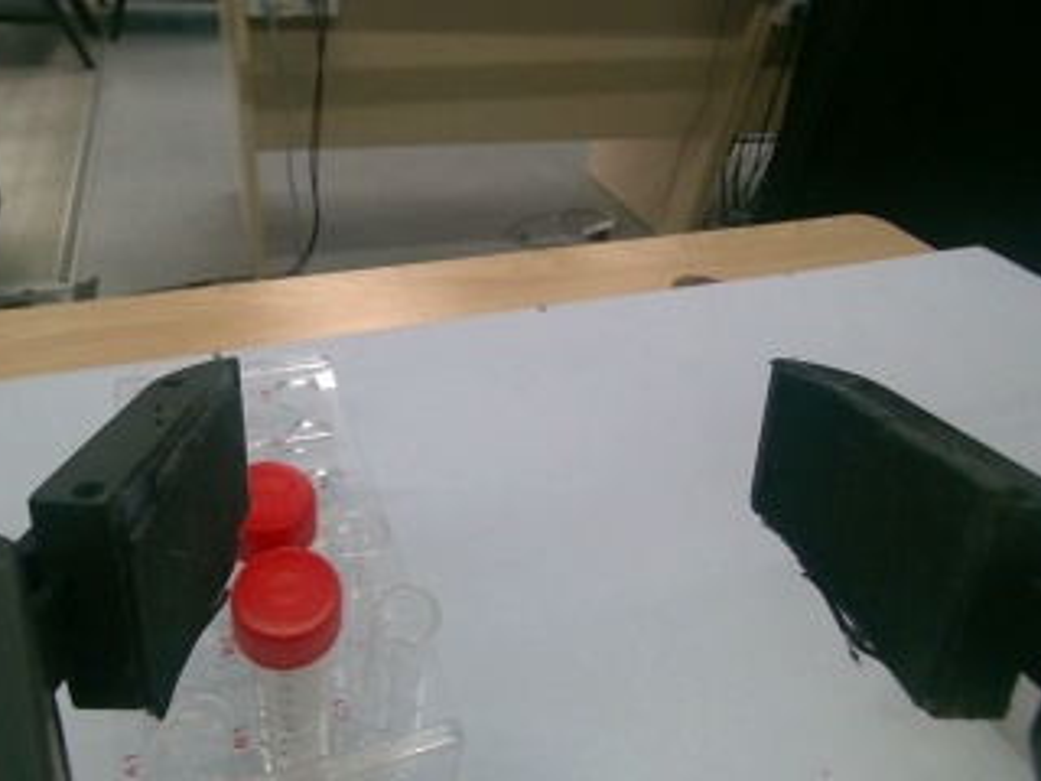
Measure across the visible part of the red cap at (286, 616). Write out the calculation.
Physical size: about 2.2 cm
Edges: (286, 548), (286, 668)
Apparent size = 668 - 548 = 120 px
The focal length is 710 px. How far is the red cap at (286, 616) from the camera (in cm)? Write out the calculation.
Distance from the camera = focal length * physical size / apparent size = 710 * 2.2 / 120 = 13.0 cm
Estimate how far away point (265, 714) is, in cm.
16.7
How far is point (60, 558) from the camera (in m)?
0.067
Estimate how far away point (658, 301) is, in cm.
46.2
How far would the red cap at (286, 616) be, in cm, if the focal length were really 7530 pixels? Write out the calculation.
Distance from the camera = focal length * physical size / apparent size = 7530 * 2.2 / 120 = 138.1 cm
